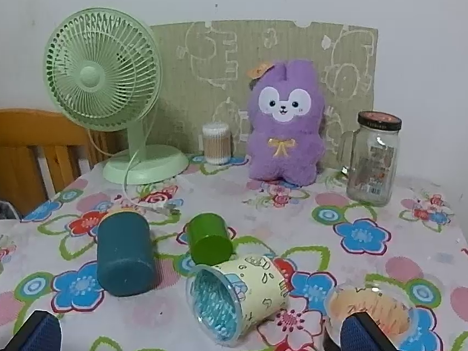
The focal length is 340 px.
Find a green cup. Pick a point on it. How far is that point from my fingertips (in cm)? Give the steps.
Where the fingertips would meet: at (203, 311), depth ≈ 12.9 cm
Green cup: at (209, 243), depth ≈ 38.0 cm
Ahead = object depth - fingertip depth = 38.0 - 12.9 = 25.1 cm
Right of the fingertips ≈ 0.9 cm
Down from the fingertips ≈ -0.9 cm
Distance = √(ahead² + right² + down²) = √(25.1² + 0.9² + (-0.9)²) = 25.1 cm
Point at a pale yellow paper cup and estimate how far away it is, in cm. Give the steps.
Pixel: (255, 285)
Opposite edges: (216, 265), (259, 323)
Size in pixels = √((259 - 216)² + (323 - 265)²) = 72 px
Actual size ≈ 6.4 cm
Distance = focal length · actual size / size in pixels = 340 · 6.4 / 72 = 30.2 cm
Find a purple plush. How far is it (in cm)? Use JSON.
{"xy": [285, 105], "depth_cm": 53.4}
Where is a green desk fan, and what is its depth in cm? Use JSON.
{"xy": [103, 68], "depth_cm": 47.2}
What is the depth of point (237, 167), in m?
0.654
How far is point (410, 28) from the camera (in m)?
0.442
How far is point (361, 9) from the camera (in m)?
0.462
